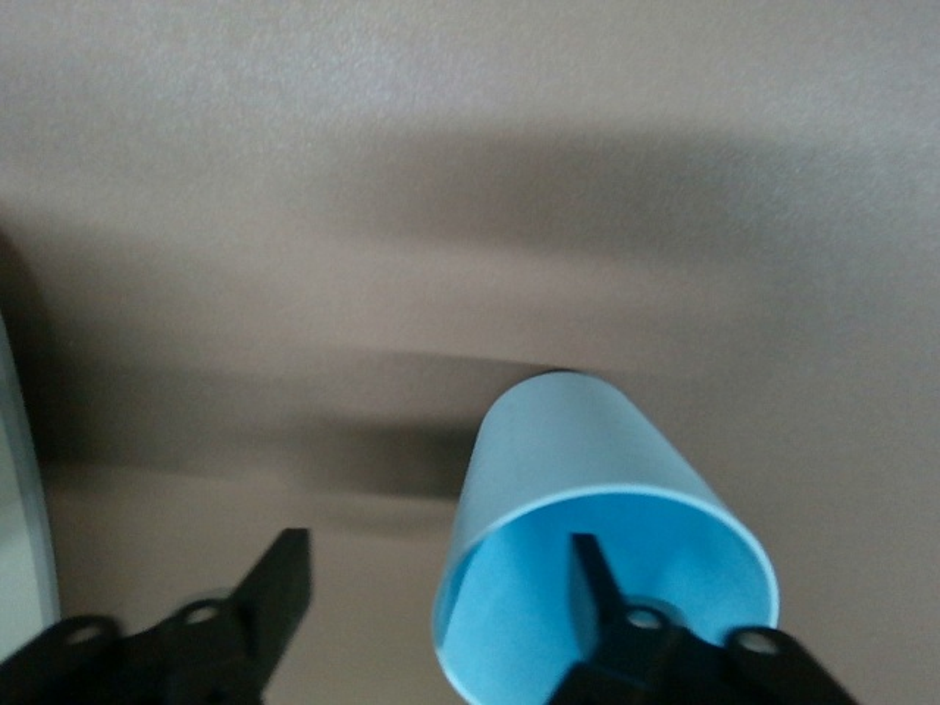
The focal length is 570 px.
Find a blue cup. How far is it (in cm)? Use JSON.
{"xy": [569, 461], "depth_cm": 12.5}
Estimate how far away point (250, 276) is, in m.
0.18
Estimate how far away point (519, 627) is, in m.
0.16
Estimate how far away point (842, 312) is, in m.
0.18
